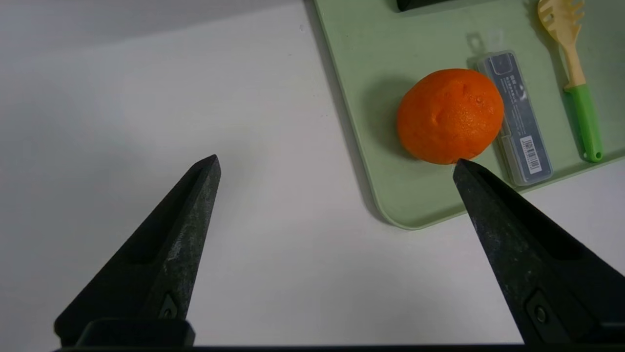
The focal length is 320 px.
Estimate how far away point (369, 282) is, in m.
0.27
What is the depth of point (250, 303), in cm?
25.7
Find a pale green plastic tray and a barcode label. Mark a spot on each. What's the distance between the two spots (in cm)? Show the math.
Pale green plastic tray: pixel (391, 45), depth ≈ 28.8 cm
Barcode label: pixel (532, 160), depth ≈ 28.4 cm
Offset across the image ≈ 16.6 cm
Depth offset = 28.8 − 28.4 = 0.4 cm
Straight-line distance = √(offset across the image² + depth offset²) = √(16.6² + 0.4²) = 16.6 cm
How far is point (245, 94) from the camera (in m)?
0.27
